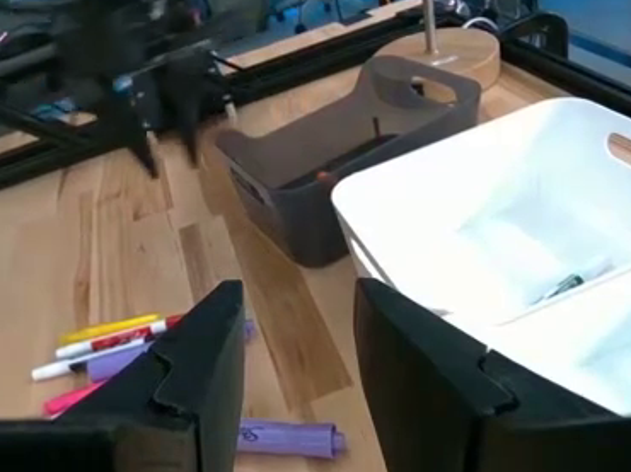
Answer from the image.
- If the robot collected items in top-down order as shown in the photo, which of the red marker located at (77,350) or the purple marker located at (266,437) would be collected earlier?
- The red marker.
- If I poke the red marker located at (77,350) on its left side, will it slide toward the centre of the photo?
- Yes.
